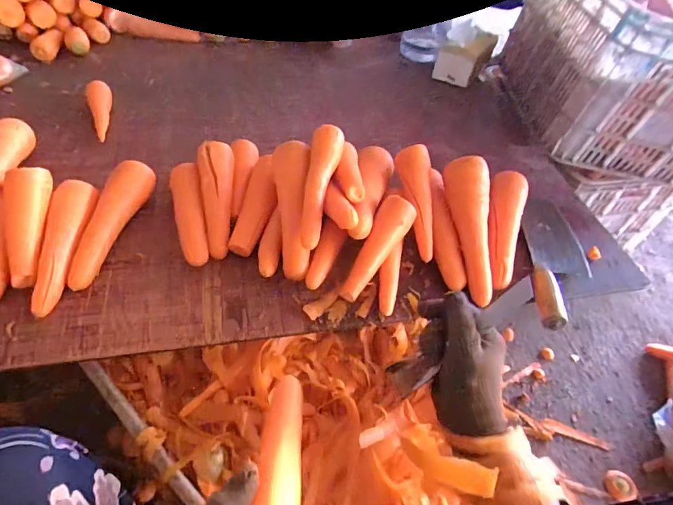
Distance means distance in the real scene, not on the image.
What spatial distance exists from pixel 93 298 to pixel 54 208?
0.134 metres

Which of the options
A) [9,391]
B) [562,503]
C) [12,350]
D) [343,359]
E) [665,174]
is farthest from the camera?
[665,174]

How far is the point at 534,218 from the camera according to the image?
25.35 inches

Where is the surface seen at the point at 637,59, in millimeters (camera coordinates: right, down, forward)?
(488, -312, 661)

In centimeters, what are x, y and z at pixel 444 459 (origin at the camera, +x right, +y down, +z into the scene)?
(8.8, 16.7, 33.0)

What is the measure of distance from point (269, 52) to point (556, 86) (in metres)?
0.623

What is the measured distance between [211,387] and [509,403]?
1.964 feet

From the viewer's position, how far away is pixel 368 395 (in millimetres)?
540

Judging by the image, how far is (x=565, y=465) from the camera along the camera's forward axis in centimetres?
75.5

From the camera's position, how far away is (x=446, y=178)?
606mm

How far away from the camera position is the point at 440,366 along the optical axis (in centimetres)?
38.3

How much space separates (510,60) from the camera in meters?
1.016

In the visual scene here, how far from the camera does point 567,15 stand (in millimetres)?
826

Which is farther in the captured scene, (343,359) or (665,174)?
(665,174)

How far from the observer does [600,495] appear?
716 mm

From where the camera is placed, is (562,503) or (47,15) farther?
(47,15)

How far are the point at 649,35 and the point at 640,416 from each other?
27.52 inches

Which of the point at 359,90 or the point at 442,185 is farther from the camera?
the point at 359,90

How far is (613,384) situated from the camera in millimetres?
857

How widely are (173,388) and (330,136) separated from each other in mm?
399

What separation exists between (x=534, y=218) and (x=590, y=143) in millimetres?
263

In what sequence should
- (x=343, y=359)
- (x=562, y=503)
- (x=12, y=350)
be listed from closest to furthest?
(x=562, y=503), (x=12, y=350), (x=343, y=359)

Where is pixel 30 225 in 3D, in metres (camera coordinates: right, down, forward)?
(-0.379, -0.033, 0.506)
